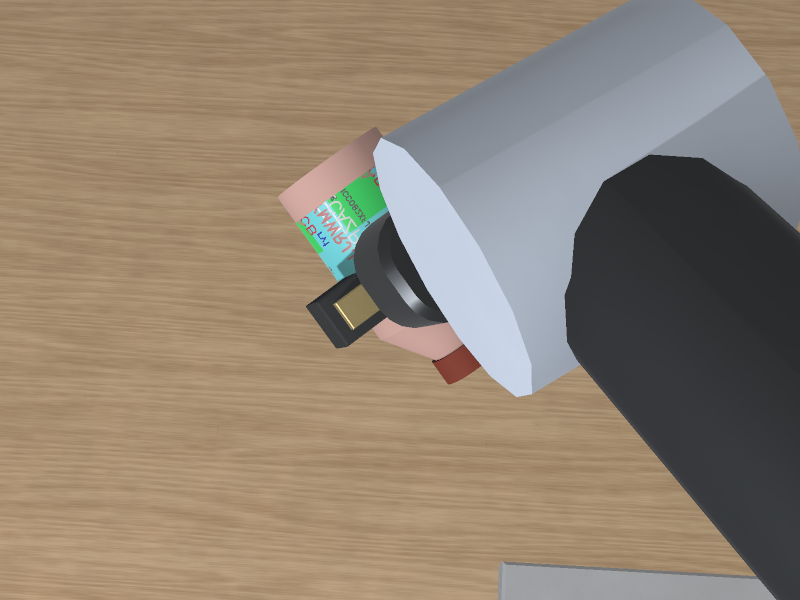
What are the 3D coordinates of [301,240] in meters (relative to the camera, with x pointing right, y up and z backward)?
(-0.127, 0.077, -1.660)

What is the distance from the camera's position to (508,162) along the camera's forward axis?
1.135 feet

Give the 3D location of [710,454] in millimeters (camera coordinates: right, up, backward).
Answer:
(74, -37, -305)

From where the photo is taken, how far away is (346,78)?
5.690 feet

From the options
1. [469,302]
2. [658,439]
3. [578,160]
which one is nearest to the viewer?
[658,439]

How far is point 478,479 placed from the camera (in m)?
1.57

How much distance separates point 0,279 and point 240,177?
0.33 meters

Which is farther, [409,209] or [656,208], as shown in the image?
[409,209]

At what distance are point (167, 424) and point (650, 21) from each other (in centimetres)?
128.7

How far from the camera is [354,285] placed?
56.3cm

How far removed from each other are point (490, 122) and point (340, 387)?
1.26 m

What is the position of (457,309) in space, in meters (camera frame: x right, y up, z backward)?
(0.018, -0.003, -0.400)

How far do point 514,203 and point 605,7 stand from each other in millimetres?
1503

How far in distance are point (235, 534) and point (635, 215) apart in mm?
1270

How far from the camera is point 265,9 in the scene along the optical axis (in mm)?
1766

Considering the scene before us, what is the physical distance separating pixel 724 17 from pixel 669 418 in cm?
156.3

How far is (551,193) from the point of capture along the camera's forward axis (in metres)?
0.34

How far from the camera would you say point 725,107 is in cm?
35.3

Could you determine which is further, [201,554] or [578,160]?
[201,554]

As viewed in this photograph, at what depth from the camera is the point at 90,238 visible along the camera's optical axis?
165.7 cm

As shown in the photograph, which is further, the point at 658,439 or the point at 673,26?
the point at 673,26

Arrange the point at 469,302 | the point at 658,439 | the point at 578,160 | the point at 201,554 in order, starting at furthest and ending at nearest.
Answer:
the point at 201,554, the point at 469,302, the point at 578,160, the point at 658,439

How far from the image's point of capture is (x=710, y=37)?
1.177 feet
